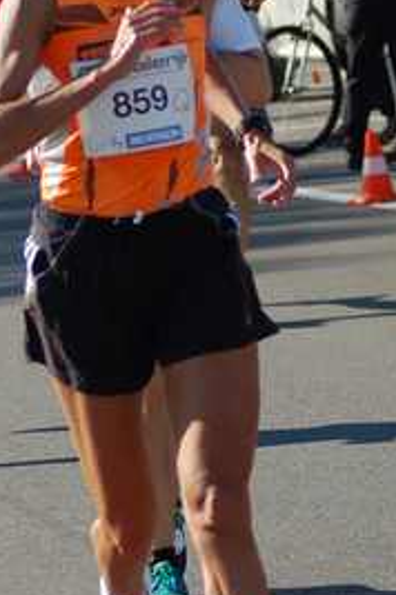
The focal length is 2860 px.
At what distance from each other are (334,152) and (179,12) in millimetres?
13571

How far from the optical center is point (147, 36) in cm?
532

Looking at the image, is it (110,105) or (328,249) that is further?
(328,249)

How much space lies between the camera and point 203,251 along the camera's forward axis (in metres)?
5.56

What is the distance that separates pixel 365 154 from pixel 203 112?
32.8 ft

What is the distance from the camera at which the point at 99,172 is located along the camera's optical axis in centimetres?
557

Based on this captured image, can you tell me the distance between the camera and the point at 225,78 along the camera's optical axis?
610 centimetres

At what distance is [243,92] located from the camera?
21.0 feet

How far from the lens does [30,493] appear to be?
871cm

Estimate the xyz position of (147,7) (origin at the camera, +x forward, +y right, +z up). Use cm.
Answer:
(537, -9, 55)

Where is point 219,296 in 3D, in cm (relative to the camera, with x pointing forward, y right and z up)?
(550, 4, 0)

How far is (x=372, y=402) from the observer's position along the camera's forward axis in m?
9.86

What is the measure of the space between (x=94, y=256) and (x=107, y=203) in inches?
4.2

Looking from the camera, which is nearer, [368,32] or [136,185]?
[136,185]

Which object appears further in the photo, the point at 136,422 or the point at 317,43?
the point at 317,43

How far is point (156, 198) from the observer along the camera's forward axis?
5567 millimetres

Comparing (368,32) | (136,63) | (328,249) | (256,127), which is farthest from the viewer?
(368,32)

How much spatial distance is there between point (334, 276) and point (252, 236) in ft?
6.45

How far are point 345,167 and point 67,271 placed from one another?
12.5 meters

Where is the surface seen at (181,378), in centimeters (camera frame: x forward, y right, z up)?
(548, -3, -16)

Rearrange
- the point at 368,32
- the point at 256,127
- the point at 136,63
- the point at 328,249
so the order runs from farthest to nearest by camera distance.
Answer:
the point at 368,32 > the point at 328,249 > the point at 256,127 > the point at 136,63

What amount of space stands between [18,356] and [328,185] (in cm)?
578

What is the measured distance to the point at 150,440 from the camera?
22.0 feet
